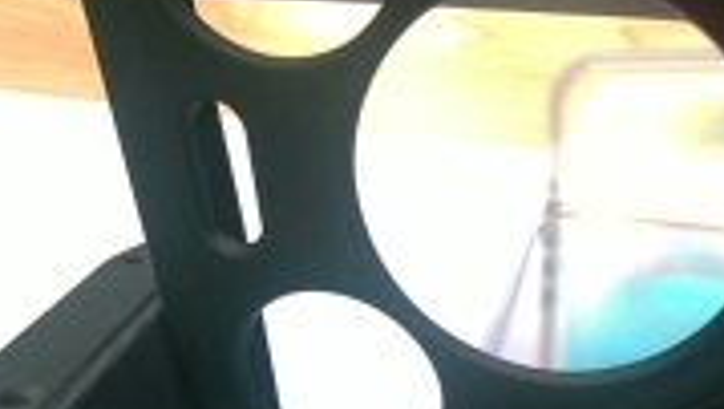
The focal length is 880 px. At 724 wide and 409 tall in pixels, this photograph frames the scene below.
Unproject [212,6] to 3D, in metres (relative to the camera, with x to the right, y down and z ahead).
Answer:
(-0.074, -0.101, 0.486)

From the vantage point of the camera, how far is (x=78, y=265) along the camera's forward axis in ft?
1.137

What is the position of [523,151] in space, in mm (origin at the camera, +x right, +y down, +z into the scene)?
(59, -19, 317)

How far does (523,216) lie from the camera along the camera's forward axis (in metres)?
0.293

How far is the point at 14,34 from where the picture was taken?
1.700 ft

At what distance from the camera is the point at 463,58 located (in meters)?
0.394

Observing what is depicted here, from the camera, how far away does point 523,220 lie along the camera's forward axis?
0.291 m

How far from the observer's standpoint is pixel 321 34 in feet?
1.433

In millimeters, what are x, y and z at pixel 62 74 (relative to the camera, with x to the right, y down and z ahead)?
(-144, -62, 474)

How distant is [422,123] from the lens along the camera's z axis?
373 mm

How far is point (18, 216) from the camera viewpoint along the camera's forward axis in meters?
0.377

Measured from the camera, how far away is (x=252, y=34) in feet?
1.489
